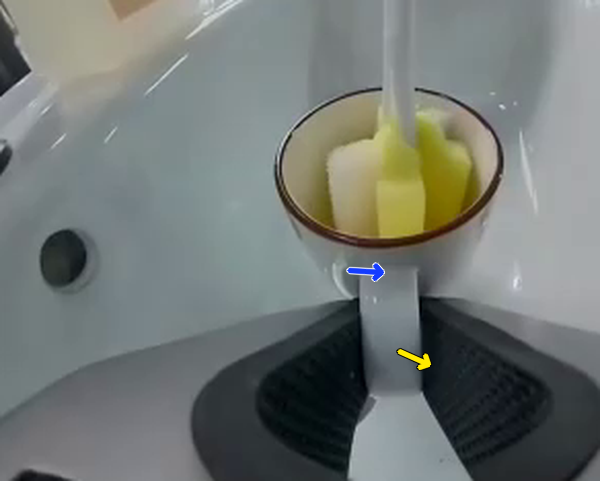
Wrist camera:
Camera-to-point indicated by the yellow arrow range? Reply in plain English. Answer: The camera is separated from the point indicated by the yellow arrow by 9.5 centimeters.
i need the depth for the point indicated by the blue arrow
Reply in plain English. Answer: The estimated depth of the point indicated by the blue arrow from the camera is 10.4 centimeters.
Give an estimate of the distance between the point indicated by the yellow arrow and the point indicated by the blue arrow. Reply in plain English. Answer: The distance separating the point indicated by the yellow arrow and the point indicated by the blue arrow is roughly 3.4 centimeters.
